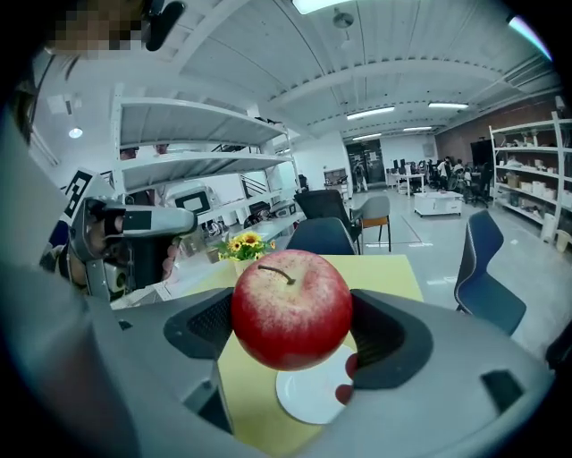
Operator: What's the z-distance of pixel (x=327, y=106) from the camera? Tell me briefly.
Robot: Looking through the camera, pixel (x=327, y=106) is about 109.7 inches away.
Operator: From where the camera stands, is pixel (x=180, y=132) or pixel (x=339, y=151) closer? Tell me briefly.
Robot: Comparing pixel (x=180, y=132) with pixel (x=339, y=151), the nearer to the camera is pixel (x=180, y=132).
Operator: If I'm looking through this camera, how far away is pixel (x=362, y=259)? Tell me briefly.
Robot: Pixel (x=362, y=259) lies at roughly 17.9 inches from the camera.
Operator: In this photo, does pixel (x=172, y=277) lie less than 20 inches from the point the shot was taken from? Answer yes or no.
Robot: no
Operator: Quick check: how far is pixel (x=172, y=277) from pixel (x=180, y=132)? Tell me briefly.
Robot: In the real scene, pixel (x=172, y=277) and pixel (x=180, y=132) are separated by 50.6 inches, point to point.
Operator: With pixel (x=326, y=201) as zero, what's the depth of pixel (x=304, y=158)? Tell me briefly.
Robot: The depth gap between pixel (x=326, y=201) and the farther pixel (x=304, y=158) is 160.3 inches.
Operator: Measure pixel (x=339, y=151) to pixel (x=362, y=259), straight line. Tell me briefly.
Robot: Pixel (x=339, y=151) and pixel (x=362, y=259) sit about 209.1 inches from each other.
